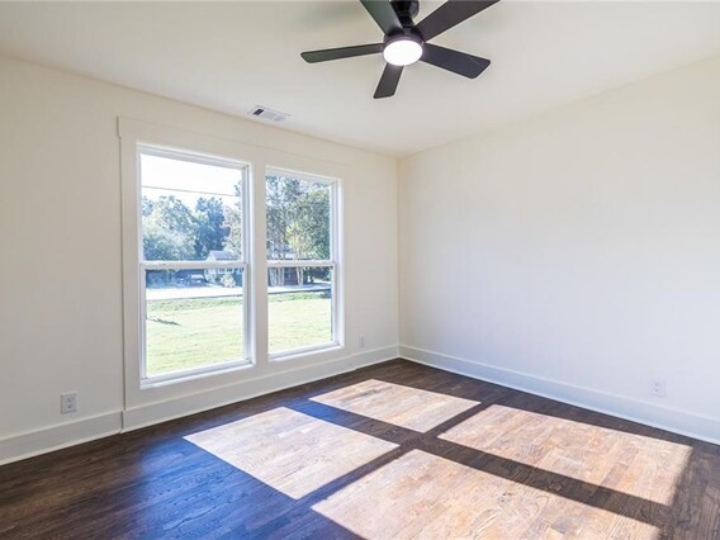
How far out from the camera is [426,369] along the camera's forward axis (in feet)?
14.3

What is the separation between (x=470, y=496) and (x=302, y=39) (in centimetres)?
276

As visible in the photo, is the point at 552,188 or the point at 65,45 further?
the point at 552,188

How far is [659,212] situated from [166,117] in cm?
382

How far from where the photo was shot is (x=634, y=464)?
236cm

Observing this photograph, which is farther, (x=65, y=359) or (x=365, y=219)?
(x=365, y=219)

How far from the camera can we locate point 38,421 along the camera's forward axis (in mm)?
2419

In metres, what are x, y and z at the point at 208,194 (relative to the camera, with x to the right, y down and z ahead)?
(-1.34, -0.67, 3.30)

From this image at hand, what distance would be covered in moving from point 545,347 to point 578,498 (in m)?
1.66

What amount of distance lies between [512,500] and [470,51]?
2.63m

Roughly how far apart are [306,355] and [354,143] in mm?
2369

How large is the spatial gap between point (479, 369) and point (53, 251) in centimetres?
384

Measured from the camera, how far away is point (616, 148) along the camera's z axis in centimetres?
306

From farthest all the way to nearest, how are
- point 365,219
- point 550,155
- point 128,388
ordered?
point 365,219 → point 550,155 → point 128,388

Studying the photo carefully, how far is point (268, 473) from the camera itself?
2227 millimetres

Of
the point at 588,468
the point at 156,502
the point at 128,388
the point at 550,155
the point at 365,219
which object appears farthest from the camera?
the point at 365,219

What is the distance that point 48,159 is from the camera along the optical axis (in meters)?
2.45

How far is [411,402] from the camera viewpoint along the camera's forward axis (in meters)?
3.36

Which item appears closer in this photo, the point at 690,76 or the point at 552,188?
the point at 690,76

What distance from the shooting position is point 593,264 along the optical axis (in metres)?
3.21

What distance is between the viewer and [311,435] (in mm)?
2708

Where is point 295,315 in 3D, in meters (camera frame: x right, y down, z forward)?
(-0.68, 0.47, 3.98)

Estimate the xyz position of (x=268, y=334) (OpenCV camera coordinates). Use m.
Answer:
(-0.90, 0.62, 3.65)
